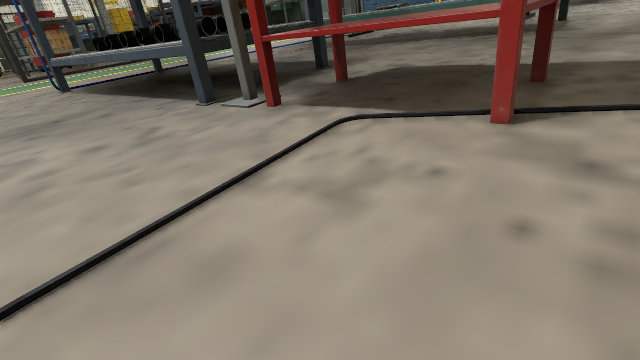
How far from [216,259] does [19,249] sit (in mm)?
322

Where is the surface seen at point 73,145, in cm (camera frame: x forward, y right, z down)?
(99.3, -73.0, -10.2)

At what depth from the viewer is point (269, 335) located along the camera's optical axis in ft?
0.96

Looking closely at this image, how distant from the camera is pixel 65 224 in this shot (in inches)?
21.15

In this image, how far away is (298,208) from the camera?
19.11 inches

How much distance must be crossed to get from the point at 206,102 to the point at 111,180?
2.166 feet

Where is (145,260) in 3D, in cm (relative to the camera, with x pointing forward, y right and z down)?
(41.9, -21.8, 10.1)

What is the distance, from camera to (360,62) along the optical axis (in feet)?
5.89

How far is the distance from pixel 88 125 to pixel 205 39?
0.53 meters

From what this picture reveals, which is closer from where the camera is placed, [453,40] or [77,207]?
[77,207]

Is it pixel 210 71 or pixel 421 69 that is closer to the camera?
pixel 421 69

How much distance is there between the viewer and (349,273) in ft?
1.15

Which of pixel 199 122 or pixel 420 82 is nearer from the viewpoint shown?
pixel 199 122

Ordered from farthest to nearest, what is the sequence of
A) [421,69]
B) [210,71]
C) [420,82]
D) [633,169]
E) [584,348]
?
1. [210,71]
2. [421,69]
3. [420,82]
4. [633,169]
5. [584,348]

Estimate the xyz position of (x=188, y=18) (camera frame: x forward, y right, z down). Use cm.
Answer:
(116.6, -45.8, -56.2)

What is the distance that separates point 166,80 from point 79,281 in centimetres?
215.3

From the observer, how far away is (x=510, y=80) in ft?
2.11

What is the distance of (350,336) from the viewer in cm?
28.2

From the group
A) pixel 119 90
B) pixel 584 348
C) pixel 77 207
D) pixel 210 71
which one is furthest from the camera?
pixel 210 71

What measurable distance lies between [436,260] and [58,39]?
5.55 m

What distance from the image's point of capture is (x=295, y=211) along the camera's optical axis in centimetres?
47.9

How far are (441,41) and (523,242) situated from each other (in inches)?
84.87

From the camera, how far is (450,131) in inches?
27.00
